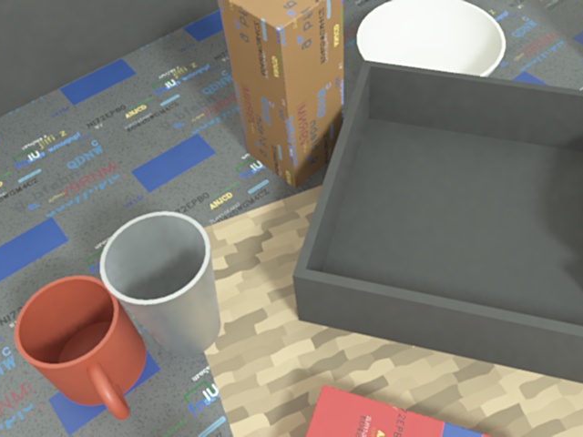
How far does the camera sit from the bowl at (x=433, y=36)? 71.8 centimetres
Tell me if the spot at (x=357, y=212) is beyond 20 centimetres from the camera. Yes
Which of these two is further from the camera: the spot at (x=539, y=328), the spot at (x=469, y=286)? The spot at (x=469, y=286)
Could you estimate how far the cup at (x=160, y=271) is from the camera? 49.5 centimetres
the camera and the spot at (x=321, y=312) less than 81 centimetres apart? Yes
